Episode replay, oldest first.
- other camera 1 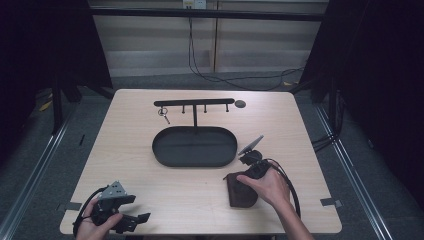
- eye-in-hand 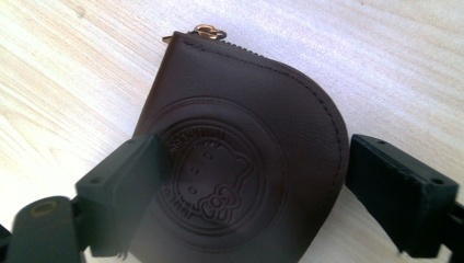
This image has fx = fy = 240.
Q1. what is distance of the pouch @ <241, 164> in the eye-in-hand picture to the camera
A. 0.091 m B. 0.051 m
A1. A

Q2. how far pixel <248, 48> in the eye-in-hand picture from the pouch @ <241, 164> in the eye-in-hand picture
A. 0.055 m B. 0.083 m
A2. A

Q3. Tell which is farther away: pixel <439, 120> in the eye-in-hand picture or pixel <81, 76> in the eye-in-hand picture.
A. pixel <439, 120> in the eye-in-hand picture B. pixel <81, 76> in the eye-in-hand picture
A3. B

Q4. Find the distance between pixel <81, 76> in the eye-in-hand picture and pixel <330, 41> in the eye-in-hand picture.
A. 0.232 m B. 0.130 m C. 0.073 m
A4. B

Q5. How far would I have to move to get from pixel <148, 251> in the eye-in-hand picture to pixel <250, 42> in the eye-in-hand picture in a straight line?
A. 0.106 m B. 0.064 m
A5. A

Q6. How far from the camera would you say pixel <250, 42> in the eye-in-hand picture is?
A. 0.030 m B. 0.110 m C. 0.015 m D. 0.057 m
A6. B

